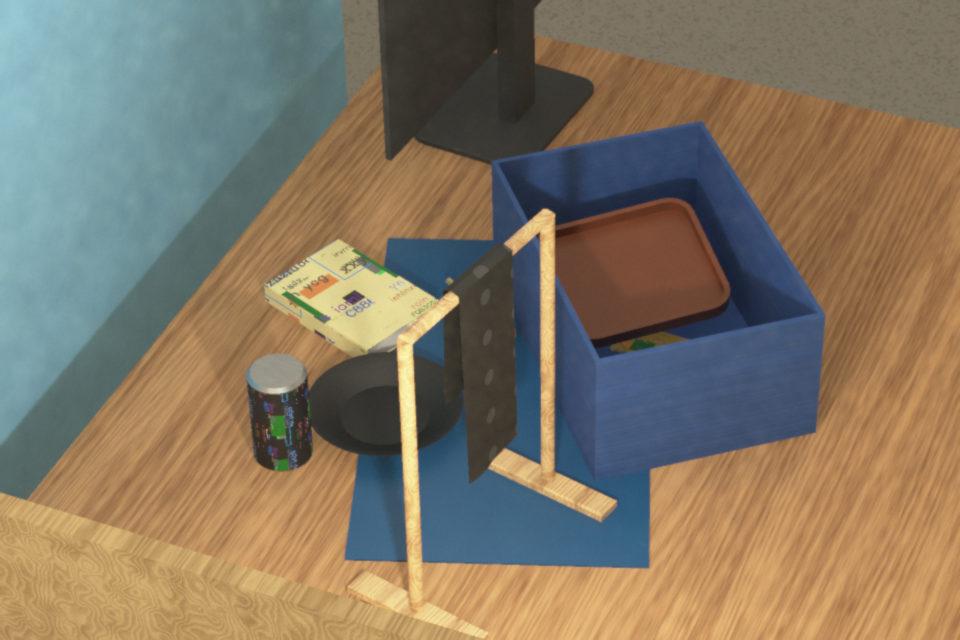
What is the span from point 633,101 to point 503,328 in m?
0.886

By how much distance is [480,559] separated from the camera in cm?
281.3

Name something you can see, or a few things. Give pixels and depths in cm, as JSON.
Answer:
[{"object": "plate", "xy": [371, 404], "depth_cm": 300.2}, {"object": "can", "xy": [280, 412], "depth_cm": 286.7}]

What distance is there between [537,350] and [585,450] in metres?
0.174

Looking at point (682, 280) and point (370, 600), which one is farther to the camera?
point (682, 280)

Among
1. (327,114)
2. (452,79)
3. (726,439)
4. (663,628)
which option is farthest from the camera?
(327,114)

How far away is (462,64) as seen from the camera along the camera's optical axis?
327.8 cm

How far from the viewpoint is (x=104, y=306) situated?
325.8 cm

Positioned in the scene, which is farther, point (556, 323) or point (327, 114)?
point (327, 114)

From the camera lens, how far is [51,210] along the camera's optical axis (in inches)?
120.97

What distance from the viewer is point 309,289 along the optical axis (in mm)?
3131

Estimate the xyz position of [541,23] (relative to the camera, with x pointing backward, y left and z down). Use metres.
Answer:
(-5.179, -0.120, -0.579)

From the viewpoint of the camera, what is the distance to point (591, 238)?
3.085 meters

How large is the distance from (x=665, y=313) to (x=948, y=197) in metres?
0.491

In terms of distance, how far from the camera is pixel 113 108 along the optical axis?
10.348 feet

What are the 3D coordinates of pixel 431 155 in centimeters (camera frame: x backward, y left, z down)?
(-338.2, 6.2, -21.0)

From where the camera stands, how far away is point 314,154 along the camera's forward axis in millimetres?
3388

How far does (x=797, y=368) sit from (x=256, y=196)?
3.247ft
